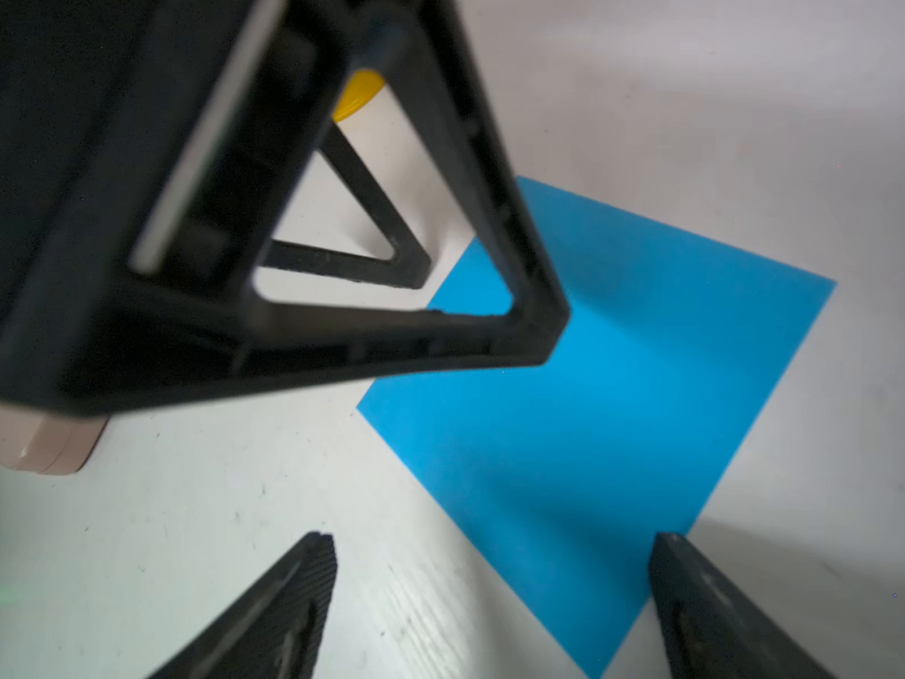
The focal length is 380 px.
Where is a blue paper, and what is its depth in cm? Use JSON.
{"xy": [573, 456], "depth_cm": 11.6}
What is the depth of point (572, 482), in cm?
11.4
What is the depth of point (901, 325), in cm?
9.4
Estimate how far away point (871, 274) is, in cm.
10.1
